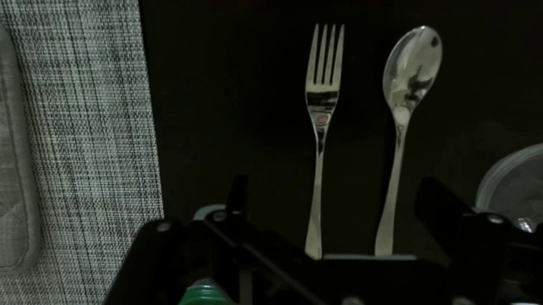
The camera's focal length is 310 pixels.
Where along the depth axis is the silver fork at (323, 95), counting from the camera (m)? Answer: roughly 0.21m
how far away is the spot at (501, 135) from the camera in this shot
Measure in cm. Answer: roughly 21cm
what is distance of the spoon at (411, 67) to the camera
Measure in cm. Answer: roughly 19cm
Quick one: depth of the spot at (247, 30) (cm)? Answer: roughly 20cm
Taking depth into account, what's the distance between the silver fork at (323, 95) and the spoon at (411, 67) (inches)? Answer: roughly 2in
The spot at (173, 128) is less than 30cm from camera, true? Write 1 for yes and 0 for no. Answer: 1
